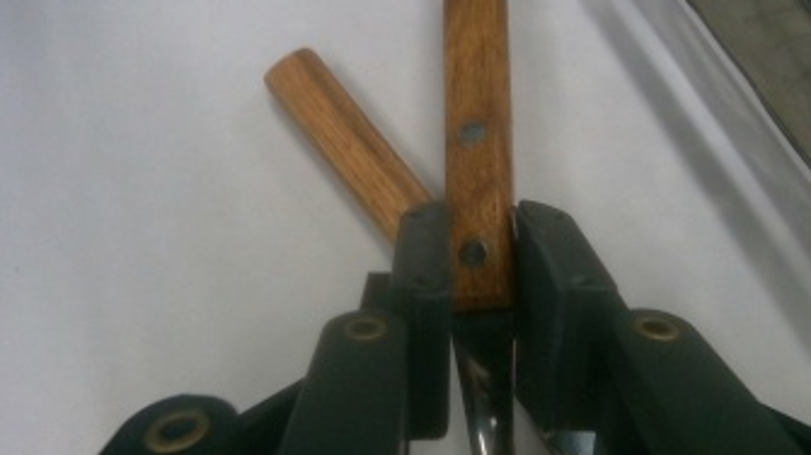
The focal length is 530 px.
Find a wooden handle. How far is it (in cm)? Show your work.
Position in the image: (306, 88)
Opposite edges: (327, 158), (371, 123)
Apparent size = sqrt((371 - 327)^2 + (158 - 123)^2) = 56 px
True size ≈ 1.4 cm
Depth = focal length * true size / apparent size = 530 * 1.4 / 56 = 13.2 cm
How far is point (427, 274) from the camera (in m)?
0.07
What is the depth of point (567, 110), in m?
0.14
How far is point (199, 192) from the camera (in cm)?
14.2
